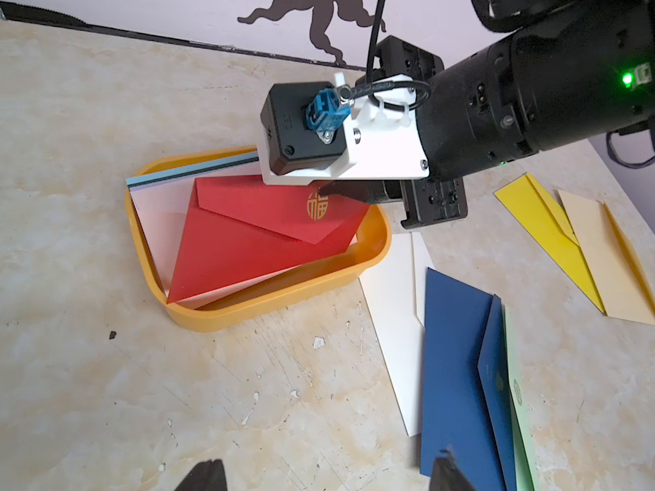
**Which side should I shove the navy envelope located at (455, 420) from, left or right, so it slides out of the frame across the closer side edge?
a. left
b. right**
a.

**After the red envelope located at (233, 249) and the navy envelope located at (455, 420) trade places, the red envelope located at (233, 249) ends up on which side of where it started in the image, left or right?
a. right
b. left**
a.

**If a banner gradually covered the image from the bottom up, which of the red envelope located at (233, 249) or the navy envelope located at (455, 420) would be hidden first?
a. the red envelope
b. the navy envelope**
b.

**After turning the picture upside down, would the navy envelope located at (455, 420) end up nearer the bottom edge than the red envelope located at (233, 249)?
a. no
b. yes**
a.

